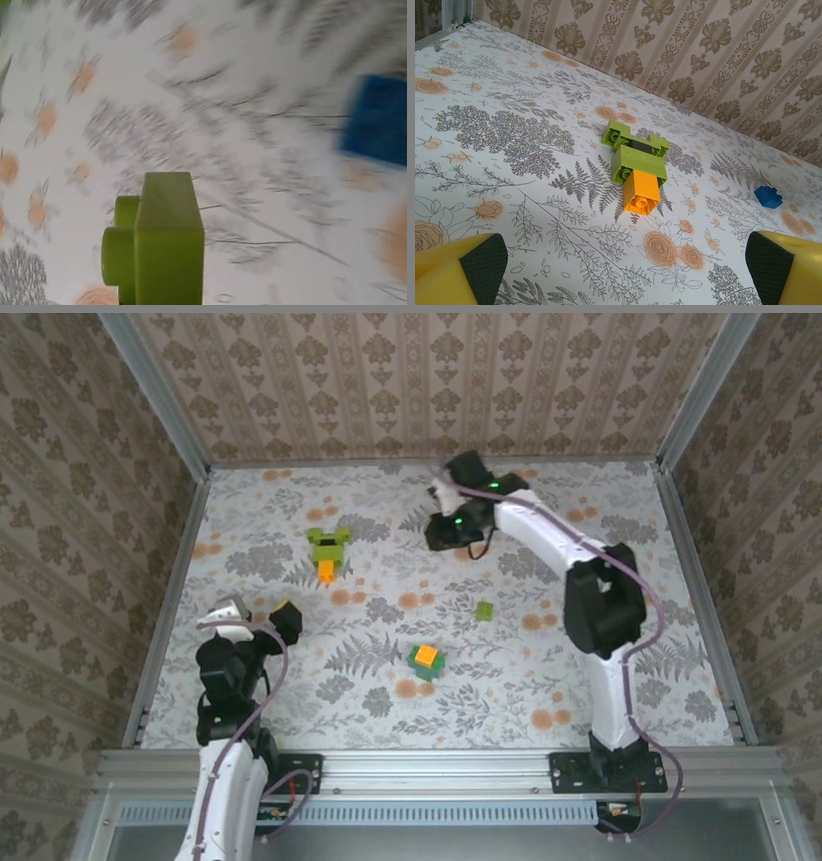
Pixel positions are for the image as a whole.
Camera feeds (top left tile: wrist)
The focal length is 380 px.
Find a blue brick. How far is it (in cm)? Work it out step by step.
Location: (396, 120)
Opposite edges: (383, 161), (402, 79)
Size in the image = sqrt((402 - 383)**2 + (161 - 79)**2) = 84 px
True size ~ 3.2 cm
Depth = focal length * true size / size in the image = 380 * 3.2 / 84 = 14.5 cm
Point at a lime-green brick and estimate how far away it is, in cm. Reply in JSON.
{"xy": [166, 294], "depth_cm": 5.6}
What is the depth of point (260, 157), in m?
0.186
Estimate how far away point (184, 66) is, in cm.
19.9
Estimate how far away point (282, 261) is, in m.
0.183
